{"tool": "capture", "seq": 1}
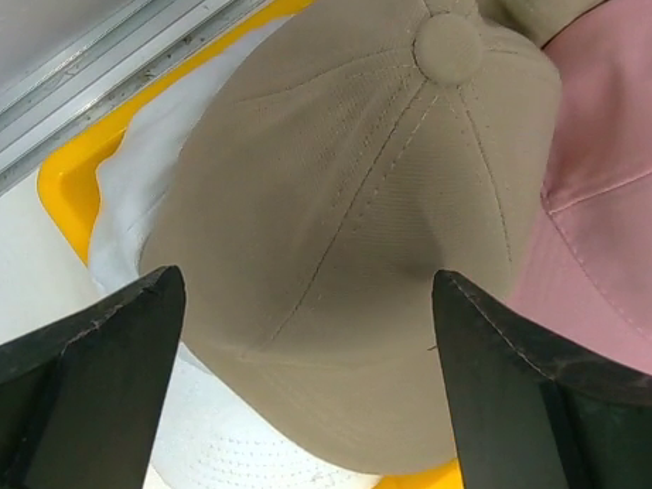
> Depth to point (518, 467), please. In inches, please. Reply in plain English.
Around 3.3 inches.
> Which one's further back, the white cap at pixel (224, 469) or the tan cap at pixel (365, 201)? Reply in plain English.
The white cap, I'd say.
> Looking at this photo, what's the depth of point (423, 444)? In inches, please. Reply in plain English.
Roughly 10.9 inches.
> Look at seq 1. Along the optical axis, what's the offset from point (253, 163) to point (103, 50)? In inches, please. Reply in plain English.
Something like 6.6 inches.
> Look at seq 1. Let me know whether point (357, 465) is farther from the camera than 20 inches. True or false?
false
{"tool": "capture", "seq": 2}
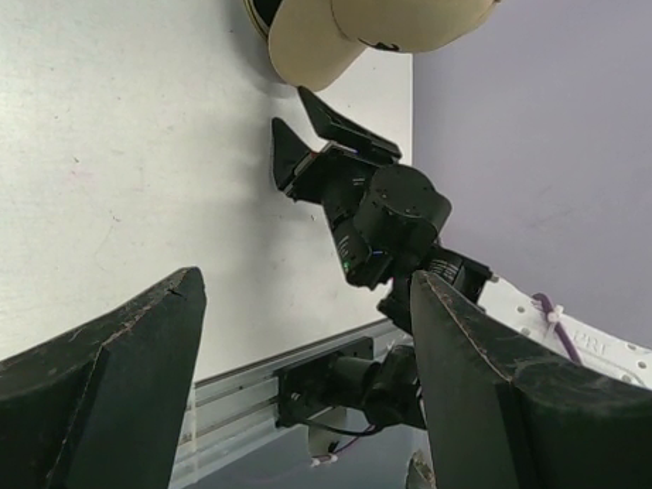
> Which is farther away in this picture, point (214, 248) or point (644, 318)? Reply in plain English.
Point (644, 318) is the more distant one.
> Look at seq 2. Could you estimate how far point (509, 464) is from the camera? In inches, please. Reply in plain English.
I'd say 2.7 inches.
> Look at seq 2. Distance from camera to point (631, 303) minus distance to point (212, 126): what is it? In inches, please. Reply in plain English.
Roughly 9.5 inches.
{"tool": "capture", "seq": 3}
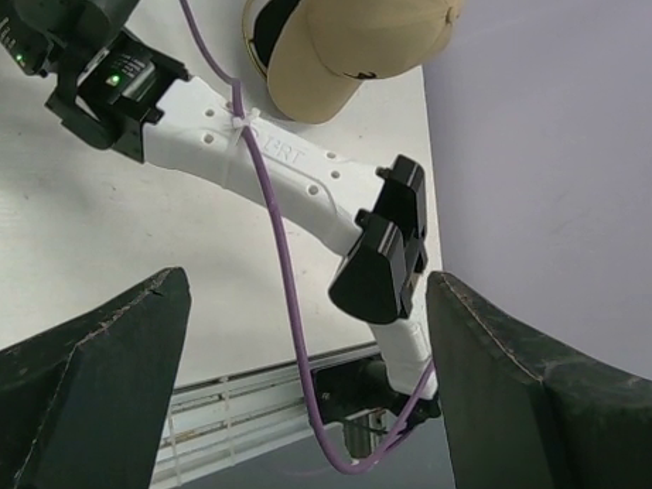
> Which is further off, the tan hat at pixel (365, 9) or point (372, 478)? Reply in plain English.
Looks like point (372, 478).
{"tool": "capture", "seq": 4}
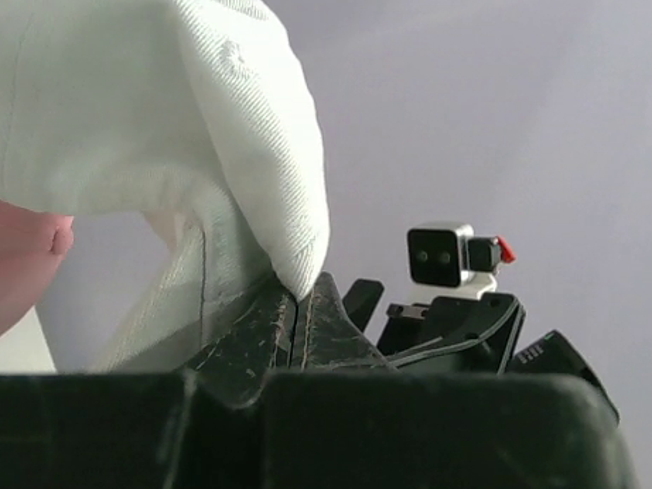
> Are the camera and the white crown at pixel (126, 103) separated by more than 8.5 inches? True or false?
false
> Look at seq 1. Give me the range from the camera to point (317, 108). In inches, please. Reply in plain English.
Its depth is about 6.4 inches.
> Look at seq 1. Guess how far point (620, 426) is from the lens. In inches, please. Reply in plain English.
Roughly 2.1 inches.
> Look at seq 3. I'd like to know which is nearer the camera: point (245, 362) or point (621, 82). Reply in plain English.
Point (245, 362).
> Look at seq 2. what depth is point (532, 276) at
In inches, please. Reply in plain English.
Estimated at 33.3 inches.
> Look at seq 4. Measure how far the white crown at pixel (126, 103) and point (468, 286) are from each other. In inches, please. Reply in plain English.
That's roughly 11.2 inches.
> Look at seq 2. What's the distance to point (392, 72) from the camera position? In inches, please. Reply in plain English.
Maybe 32.5 inches.
